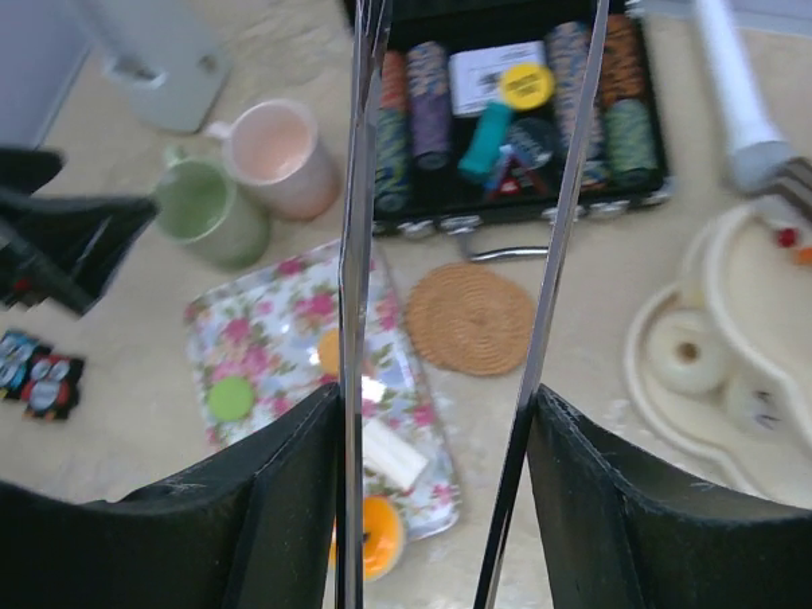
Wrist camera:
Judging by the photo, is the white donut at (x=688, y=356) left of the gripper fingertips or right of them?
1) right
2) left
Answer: 1
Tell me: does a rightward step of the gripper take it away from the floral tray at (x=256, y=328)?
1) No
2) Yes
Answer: 2
